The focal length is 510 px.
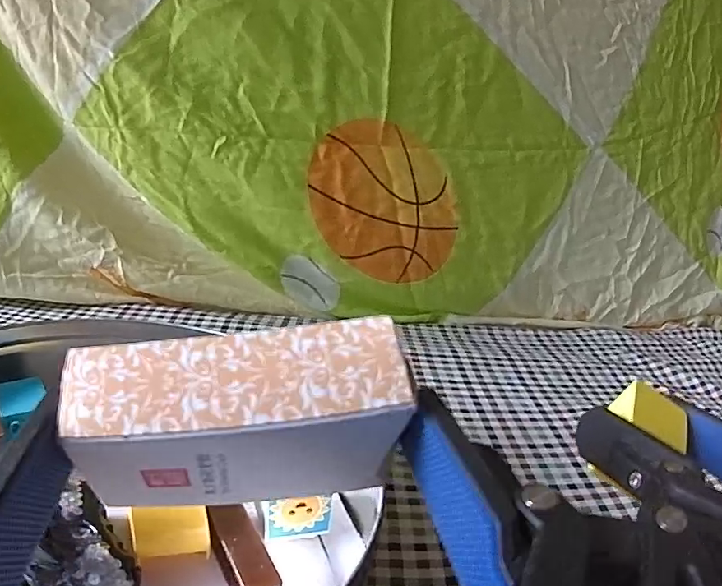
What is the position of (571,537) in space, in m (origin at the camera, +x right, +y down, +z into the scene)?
(0.037, 0.039, 0.071)

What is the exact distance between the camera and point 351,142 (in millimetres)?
459

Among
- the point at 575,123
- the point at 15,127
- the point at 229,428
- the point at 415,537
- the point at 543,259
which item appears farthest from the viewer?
the point at 543,259

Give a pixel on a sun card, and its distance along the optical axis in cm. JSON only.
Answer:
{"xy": [296, 516], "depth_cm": 21.3}

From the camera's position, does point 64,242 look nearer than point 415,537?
No

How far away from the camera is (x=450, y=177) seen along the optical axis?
1.592 ft

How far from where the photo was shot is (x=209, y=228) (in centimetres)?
47.8

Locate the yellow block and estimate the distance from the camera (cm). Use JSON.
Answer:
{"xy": [645, 417], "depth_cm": 15.3}

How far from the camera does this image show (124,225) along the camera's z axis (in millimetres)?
466

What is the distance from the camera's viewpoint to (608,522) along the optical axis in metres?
0.079

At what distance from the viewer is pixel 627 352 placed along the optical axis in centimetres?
50.9

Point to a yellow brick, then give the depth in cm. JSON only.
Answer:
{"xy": [168, 532], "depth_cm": 17.9}

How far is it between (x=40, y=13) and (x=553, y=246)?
23.24 inches

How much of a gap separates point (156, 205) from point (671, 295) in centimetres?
63.2

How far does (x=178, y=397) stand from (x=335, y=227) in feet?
1.296

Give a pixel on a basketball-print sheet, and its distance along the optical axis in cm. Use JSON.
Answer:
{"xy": [296, 72], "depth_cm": 42.8}

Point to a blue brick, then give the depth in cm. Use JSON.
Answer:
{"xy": [20, 399], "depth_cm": 23.3}

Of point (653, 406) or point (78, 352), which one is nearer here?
point (78, 352)

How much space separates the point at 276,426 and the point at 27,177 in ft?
1.579

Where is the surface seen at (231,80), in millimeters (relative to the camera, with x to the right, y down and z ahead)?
(-113, -196, 422)

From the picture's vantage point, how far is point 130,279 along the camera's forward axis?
0.487 m

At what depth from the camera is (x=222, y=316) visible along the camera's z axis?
0.503 metres
